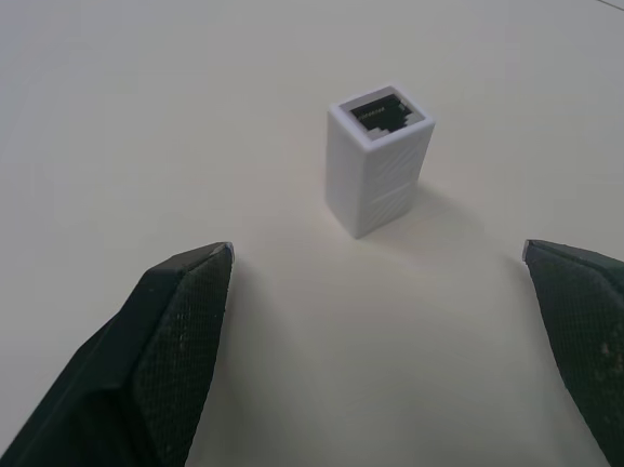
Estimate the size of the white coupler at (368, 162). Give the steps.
Real size ≈ 3.8 cm
Opposite edges: (348, 231), (391, 86)
Size in pixels = √((391 - 348)² + (231 - 86)²) = 151 px
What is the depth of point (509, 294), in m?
0.11
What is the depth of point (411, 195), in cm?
11.2
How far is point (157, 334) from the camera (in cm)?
6.1
